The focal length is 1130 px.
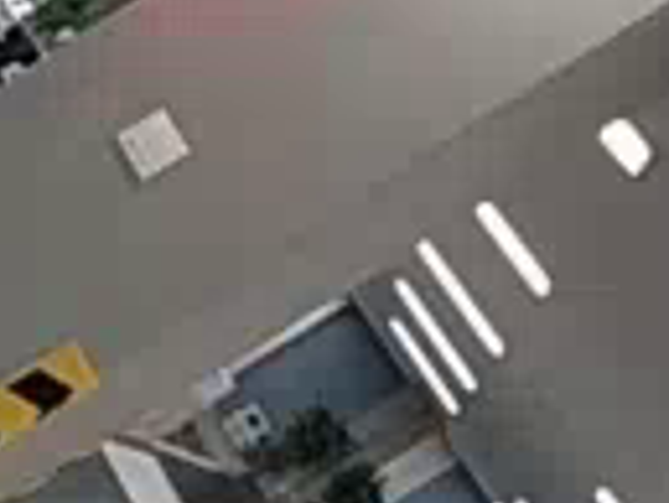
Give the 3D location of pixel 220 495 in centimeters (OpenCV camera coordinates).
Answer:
(-112.0, 231.8, 1097.6)

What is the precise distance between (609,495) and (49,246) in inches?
269.47

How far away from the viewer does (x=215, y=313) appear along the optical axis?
251.5 centimetres

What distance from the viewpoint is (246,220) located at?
2397mm

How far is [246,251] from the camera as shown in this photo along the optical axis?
238.1 cm

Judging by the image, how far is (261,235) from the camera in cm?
238.7

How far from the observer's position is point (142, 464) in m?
7.860

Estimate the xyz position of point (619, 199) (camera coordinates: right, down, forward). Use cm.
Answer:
(111.8, -22.3, 495.1)

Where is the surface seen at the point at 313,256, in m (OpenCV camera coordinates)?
(-0.056, 0.010, 2.589)

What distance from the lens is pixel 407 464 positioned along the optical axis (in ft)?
42.056

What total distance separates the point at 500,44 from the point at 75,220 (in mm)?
973

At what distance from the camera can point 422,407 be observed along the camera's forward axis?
12.510 meters

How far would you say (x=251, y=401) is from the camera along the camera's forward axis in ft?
40.428

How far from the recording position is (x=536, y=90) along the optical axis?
8.094 ft

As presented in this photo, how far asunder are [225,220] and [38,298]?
0.434m
